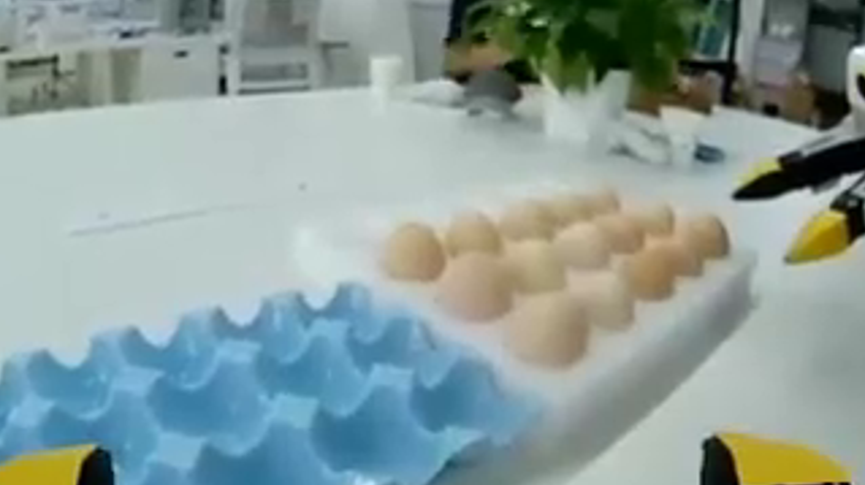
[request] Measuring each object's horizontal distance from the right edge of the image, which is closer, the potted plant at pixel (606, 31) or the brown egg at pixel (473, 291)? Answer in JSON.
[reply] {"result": "the potted plant"}
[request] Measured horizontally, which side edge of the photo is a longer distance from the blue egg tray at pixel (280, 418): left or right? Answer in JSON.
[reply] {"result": "right"}
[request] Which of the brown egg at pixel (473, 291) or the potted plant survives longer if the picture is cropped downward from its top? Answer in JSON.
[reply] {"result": "the brown egg"}
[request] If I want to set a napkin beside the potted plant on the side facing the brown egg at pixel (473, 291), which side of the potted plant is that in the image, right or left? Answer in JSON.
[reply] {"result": "left"}
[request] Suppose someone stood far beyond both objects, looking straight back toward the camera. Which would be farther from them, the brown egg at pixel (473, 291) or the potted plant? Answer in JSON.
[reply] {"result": "the brown egg"}
